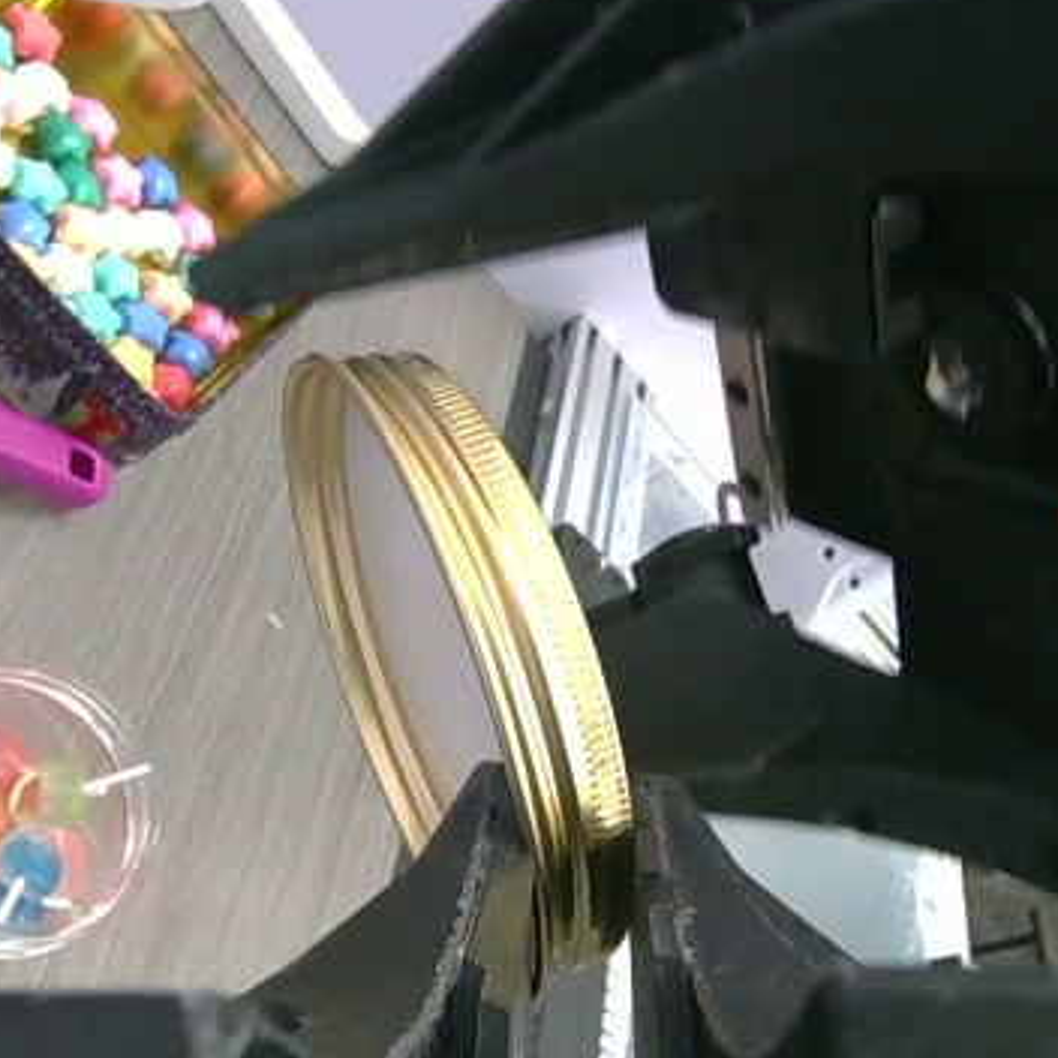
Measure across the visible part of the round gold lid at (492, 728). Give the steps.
True size ≈ 6.9 cm
Opposite edges: (353, 360), (582, 964)
Size in pixels = √((582 - 353)² + (964 - 360)²) = 646 px
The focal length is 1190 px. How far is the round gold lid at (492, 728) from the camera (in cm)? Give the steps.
Depth = focal length · true size / size in pixels = 1190 · 6.9 / 646 = 12.7 cm
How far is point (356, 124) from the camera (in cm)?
66.1
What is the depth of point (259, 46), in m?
0.633
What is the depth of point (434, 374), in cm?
12.6
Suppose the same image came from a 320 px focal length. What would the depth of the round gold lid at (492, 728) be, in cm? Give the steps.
Depth = focal length · true size / size in pixels = 320 · 6.9 / 646 = 3.4 cm
